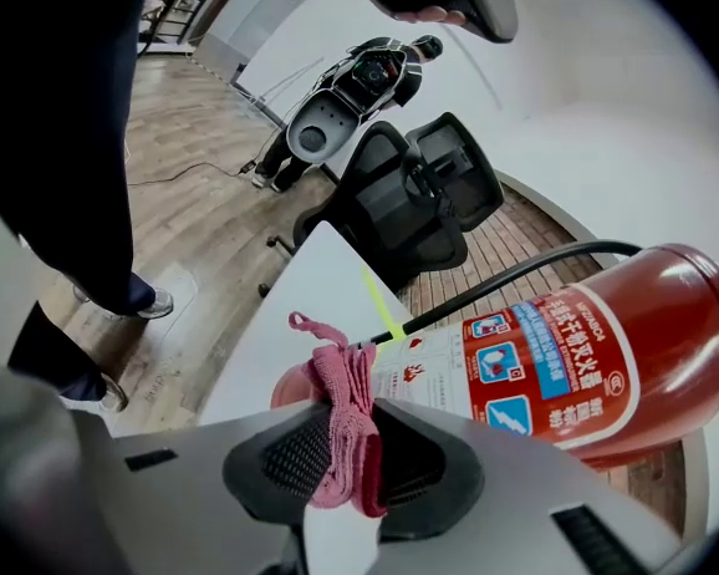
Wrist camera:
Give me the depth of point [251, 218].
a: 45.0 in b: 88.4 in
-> a: 45.0 in
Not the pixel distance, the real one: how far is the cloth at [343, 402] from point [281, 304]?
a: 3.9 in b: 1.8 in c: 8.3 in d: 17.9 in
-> c: 8.3 in
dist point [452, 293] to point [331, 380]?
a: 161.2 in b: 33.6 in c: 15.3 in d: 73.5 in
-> b: 33.6 in
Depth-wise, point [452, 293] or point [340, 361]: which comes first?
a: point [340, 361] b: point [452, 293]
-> a: point [340, 361]
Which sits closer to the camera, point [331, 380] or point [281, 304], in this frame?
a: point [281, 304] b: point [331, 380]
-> b: point [331, 380]
